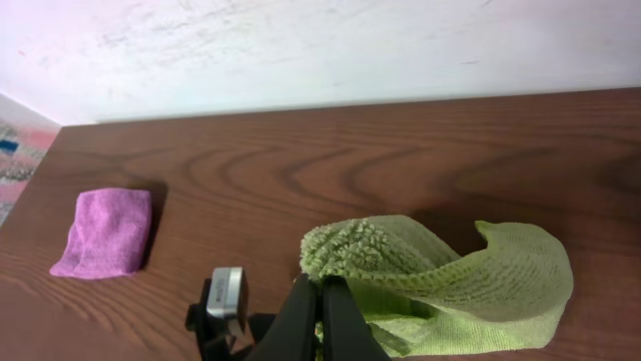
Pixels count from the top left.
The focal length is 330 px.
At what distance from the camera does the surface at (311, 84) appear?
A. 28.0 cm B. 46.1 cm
B

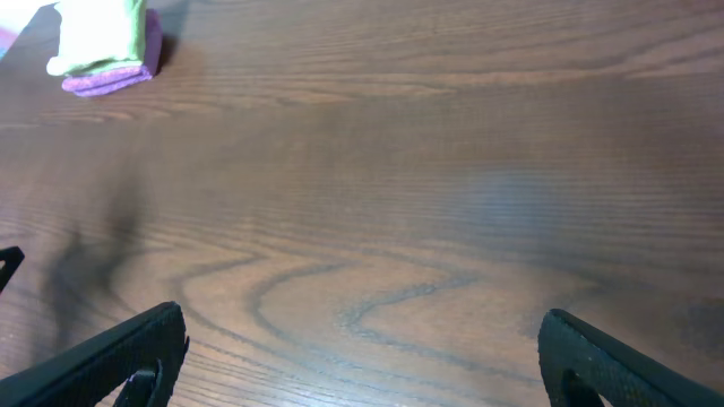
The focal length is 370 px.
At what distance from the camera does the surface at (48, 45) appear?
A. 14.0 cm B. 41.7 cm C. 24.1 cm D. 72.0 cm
D

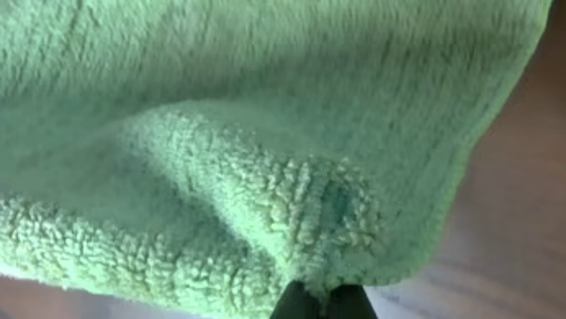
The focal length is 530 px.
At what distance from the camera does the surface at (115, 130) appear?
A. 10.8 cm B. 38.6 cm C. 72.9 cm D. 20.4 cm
D

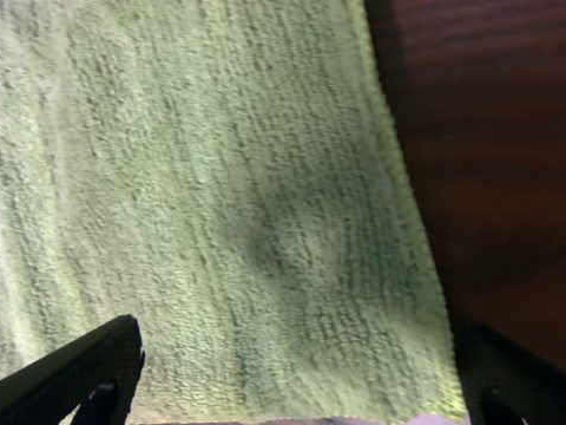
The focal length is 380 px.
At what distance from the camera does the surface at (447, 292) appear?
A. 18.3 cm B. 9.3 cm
B

